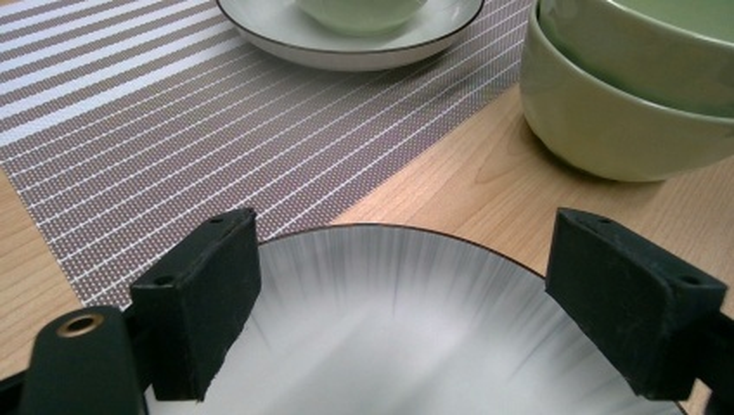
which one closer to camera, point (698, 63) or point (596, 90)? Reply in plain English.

Point (698, 63) is closer.

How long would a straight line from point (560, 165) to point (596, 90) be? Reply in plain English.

It's about 7.0 centimeters.

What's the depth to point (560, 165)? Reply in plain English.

About 23.0 centimeters.

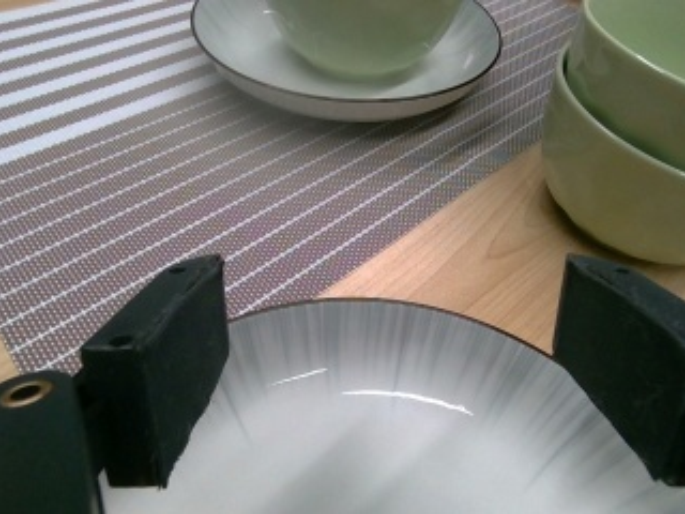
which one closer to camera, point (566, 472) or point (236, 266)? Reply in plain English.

Point (566, 472) is closer.

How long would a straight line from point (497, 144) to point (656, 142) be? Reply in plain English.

It's about 11.3 centimeters.

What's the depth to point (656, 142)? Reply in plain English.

About 17.8 centimeters.

